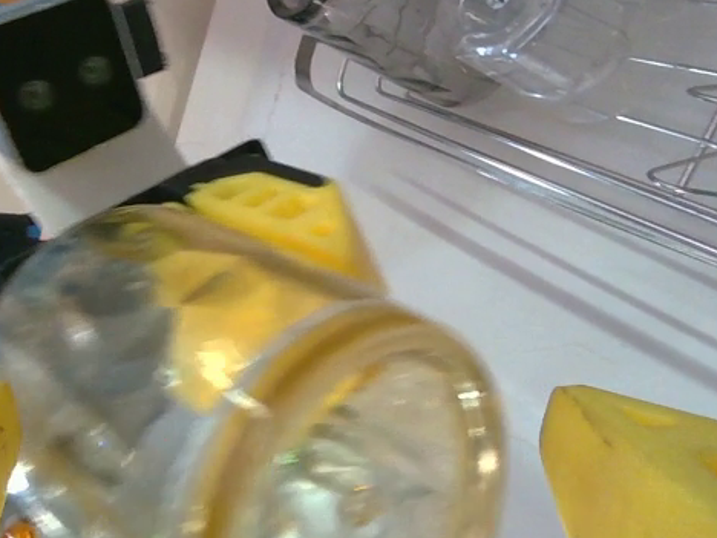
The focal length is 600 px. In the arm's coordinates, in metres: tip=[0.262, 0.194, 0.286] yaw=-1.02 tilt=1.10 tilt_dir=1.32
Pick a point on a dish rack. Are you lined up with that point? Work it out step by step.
Dish rack: pixel (670, 172)
Spot straight below the gripper: (279, 411)
Error right in the picture ≈ -0.040 m, after correcting for the viewing angle (in raw pixels, the point is right of the landing spot)
Error up in the picture ≈ 0.093 m
Picture right, in the arm's axes = (cos(yaw), sin(yaw)) = (cos(-1.02), sin(-1.02)) = (0.523, -0.852)
Picture up, in the arm's axes = (-sin(yaw), cos(yaw)) = (0.852, 0.523)
Move = error right · picture right + error up · picture up = -0.040 · (0.523, -0.852) + 0.093 · (0.852, 0.523) = (0.058, 0.083) m
New position = tip + move = (0.262, 0.194) + (0.058, 0.083) = (0.320, 0.277) m
Length of the move = √(0.058² + 0.083²) = 0.101 m
Lined up (within 0.02 m)? 0.101 ≥ 0.02, so no
